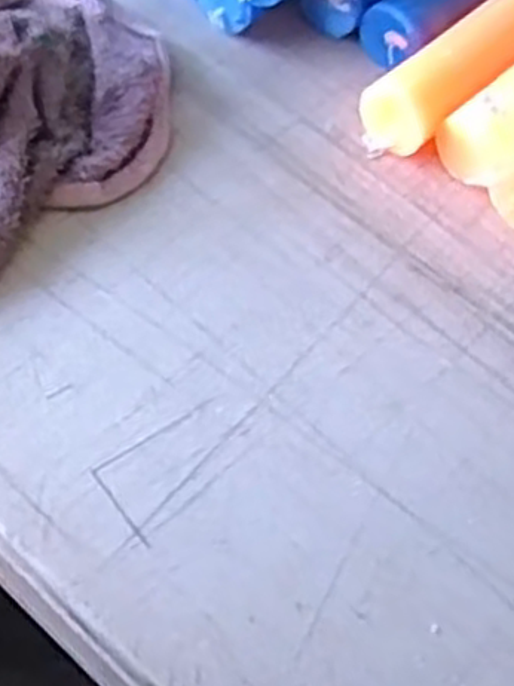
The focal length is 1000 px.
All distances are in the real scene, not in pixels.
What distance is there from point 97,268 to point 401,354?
4.36 inches

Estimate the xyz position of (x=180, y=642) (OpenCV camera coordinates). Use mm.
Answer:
(-23, 89, 294)

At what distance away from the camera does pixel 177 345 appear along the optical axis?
0.342 meters

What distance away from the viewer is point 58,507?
31.1 cm

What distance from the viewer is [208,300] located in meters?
0.352

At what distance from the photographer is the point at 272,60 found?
420 millimetres

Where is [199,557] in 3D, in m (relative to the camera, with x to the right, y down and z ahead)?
(-0.018, 0.066, 0.306)

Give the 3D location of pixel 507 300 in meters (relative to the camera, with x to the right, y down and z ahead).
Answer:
(0.090, -0.015, 0.370)

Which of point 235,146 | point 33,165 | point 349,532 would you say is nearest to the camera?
point 349,532

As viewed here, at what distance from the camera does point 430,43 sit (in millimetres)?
403

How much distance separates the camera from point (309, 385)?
0.340 m

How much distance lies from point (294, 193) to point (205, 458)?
0.114 metres

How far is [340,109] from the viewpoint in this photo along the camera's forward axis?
407 mm

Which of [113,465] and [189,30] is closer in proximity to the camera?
[113,465]

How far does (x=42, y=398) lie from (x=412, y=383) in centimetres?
12.5

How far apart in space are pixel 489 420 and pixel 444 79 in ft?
0.436

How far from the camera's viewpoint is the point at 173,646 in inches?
11.55

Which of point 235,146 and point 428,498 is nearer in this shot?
point 428,498

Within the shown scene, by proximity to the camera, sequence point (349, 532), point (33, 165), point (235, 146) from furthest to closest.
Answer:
point (235, 146), point (33, 165), point (349, 532)

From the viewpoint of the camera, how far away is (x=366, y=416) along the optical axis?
0.337 metres

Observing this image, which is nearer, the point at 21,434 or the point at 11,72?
the point at 21,434

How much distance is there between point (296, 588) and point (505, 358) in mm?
115

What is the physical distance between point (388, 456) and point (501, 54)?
0.552 ft
